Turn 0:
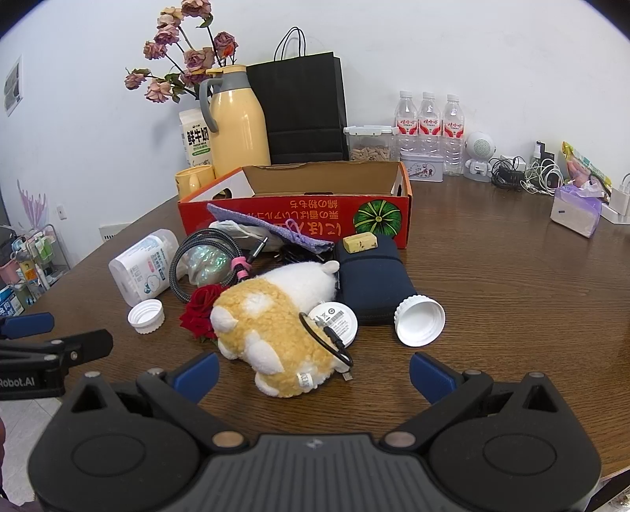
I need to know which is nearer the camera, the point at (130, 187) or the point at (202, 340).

The point at (202, 340).

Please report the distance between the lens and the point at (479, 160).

Roughly 0.645 m.

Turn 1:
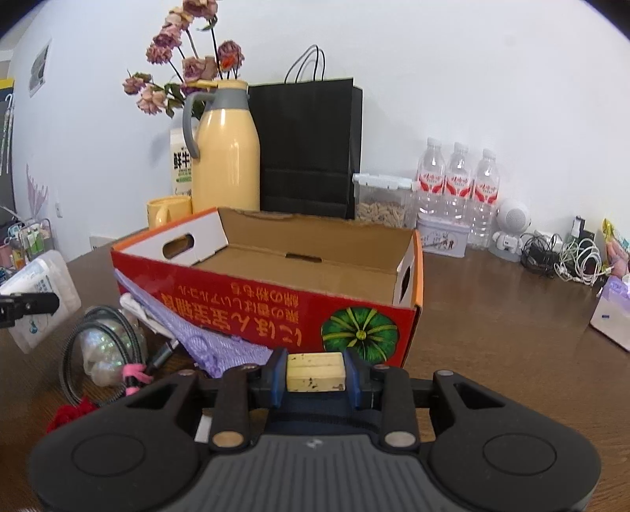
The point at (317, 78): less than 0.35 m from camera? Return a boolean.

False

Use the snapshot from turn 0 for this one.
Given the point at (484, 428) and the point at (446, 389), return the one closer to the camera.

The point at (484, 428).

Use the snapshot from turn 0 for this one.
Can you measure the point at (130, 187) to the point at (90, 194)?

Roughly 0.323 m.

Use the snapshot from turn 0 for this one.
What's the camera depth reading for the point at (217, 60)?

Roughly 0.540 m.

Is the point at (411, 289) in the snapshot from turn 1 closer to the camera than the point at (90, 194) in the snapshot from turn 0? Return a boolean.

True

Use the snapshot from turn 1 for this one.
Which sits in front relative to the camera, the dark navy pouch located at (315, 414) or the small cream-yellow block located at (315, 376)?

The small cream-yellow block.

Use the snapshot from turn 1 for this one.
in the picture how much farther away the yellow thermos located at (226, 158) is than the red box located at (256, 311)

Roughly 0.241 m.

